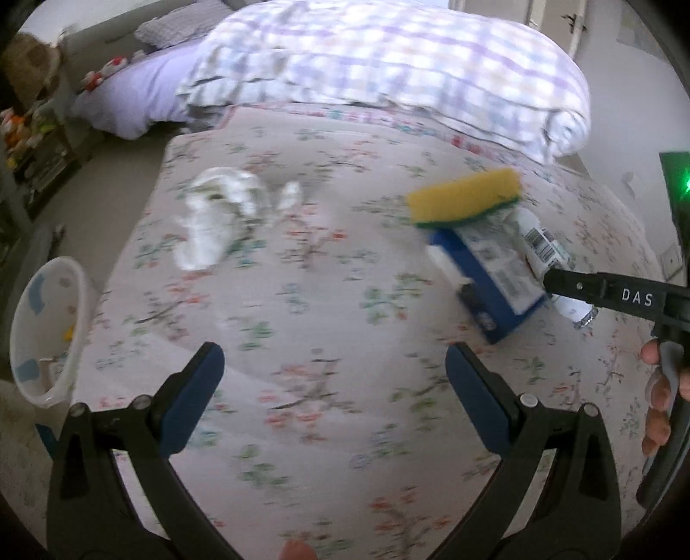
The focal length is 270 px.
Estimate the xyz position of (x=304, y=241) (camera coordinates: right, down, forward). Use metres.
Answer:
(-0.023, -0.023, 0.199)

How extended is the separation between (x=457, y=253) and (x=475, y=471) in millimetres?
147

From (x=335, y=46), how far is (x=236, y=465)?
0.43 meters

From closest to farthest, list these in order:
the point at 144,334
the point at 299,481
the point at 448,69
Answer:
1. the point at 299,481
2. the point at 144,334
3. the point at 448,69

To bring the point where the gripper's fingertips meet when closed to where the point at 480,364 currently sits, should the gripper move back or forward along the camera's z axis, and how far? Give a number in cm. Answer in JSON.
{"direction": "back", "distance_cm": 4.9}

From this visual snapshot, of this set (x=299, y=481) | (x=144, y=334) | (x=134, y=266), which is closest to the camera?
(x=299, y=481)

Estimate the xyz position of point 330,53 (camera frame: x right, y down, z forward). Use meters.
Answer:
(-0.006, -0.283, 0.259)

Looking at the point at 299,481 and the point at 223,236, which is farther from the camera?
the point at 223,236

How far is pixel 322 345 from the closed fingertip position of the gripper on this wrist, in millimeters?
30

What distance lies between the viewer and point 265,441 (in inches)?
4.92

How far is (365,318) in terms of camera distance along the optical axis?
168 millimetres

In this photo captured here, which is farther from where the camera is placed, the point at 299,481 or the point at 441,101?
the point at 441,101

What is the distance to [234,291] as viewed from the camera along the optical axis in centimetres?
17.6

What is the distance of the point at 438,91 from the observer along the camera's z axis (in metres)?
0.23

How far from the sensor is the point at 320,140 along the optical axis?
0.27 m

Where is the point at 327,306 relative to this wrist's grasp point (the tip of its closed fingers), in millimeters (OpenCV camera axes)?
(-4, -12, 41)

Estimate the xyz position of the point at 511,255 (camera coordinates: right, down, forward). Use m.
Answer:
(0.130, -0.011, 0.164)

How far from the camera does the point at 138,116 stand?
0.58 m

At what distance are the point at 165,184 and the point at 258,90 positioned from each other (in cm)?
21.7

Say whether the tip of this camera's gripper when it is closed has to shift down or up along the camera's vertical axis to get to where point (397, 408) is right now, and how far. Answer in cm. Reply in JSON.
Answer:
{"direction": "down", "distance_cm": 4.5}

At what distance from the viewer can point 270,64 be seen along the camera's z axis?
0.28 meters

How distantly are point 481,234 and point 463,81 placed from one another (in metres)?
0.20

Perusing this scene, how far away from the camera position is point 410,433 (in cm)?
12.8

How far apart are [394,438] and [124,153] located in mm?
1445

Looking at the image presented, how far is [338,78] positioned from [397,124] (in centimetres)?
9.7

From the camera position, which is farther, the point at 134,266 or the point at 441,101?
the point at 441,101

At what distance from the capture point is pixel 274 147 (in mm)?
264
